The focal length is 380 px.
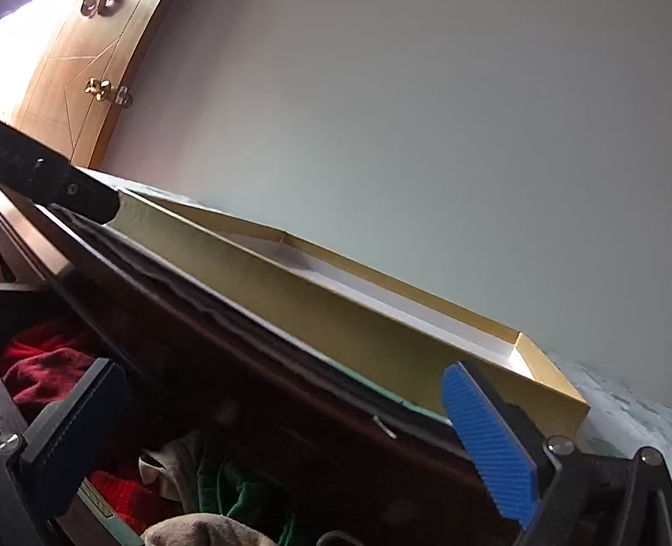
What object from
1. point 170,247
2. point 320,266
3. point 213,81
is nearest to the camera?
point 170,247

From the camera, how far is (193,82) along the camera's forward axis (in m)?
0.881

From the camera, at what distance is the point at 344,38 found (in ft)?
2.416

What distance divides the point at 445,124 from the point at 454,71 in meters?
0.120

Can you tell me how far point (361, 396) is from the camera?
4.80 inches

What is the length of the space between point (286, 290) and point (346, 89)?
701 millimetres

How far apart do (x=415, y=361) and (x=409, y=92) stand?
684mm

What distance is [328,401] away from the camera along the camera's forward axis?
0.117 metres

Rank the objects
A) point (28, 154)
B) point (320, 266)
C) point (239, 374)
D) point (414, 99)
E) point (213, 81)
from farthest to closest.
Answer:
point (213, 81)
point (414, 99)
point (320, 266)
point (239, 374)
point (28, 154)

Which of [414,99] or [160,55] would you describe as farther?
[160,55]

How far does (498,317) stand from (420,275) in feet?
0.533

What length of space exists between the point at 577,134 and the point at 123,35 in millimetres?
1190

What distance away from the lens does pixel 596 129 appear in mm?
553

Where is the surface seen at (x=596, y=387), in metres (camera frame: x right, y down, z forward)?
(0.354, 0.154, 0.405)

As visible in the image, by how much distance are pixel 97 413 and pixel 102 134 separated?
1.058 metres

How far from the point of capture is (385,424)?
0.369 ft

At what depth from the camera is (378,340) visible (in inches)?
5.57

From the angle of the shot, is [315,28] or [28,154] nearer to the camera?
[28,154]

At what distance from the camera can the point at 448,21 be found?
2.144 ft

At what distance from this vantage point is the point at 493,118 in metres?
0.630

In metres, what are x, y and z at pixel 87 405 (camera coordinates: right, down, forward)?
(-0.059, 0.033, 0.074)

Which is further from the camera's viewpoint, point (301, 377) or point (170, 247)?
point (170, 247)

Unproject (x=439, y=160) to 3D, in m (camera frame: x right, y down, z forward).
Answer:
(0.197, -0.205, 0.668)
